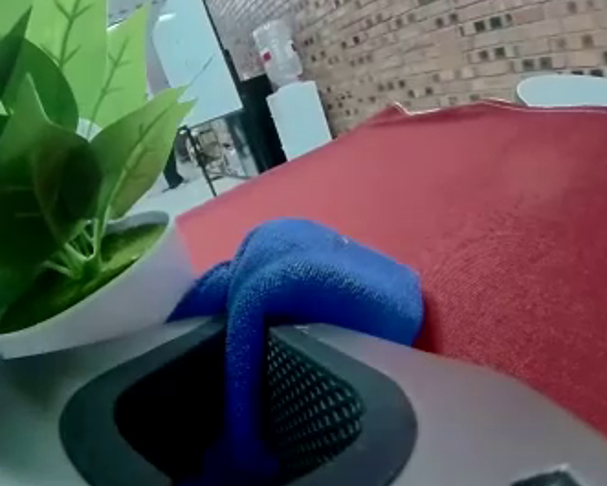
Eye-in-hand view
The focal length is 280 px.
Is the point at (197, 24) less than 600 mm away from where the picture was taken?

no

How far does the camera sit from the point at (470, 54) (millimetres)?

Estimated at 1062 mm.

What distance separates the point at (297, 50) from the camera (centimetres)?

Maybe 190.4 cm.

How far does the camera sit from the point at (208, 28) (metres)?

Maybe 1.197 m.

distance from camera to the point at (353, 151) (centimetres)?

Roughly 39.0 cm.

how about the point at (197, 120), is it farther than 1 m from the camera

yes

